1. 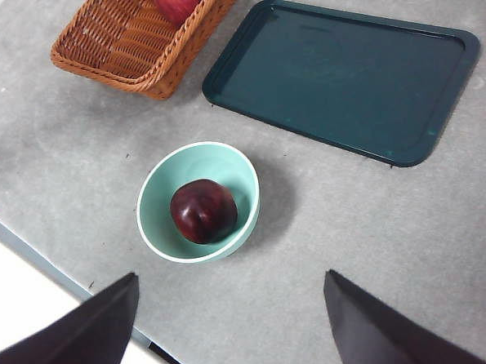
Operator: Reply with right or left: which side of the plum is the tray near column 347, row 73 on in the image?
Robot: Right.
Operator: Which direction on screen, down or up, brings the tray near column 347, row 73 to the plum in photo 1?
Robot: Down.
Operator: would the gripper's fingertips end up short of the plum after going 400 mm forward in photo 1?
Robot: No.
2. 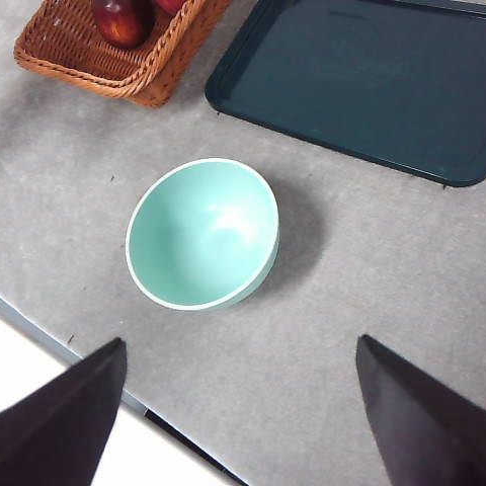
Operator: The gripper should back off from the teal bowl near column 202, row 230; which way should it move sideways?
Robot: Right.
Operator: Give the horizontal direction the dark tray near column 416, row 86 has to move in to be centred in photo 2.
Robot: Left.
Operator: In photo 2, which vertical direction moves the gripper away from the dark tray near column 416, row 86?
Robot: Down.
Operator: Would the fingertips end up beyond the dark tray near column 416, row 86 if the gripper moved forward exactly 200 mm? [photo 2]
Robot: No.
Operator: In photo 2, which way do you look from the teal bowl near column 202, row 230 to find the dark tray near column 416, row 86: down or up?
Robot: Up.
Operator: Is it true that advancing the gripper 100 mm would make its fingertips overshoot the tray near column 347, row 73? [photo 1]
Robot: No.
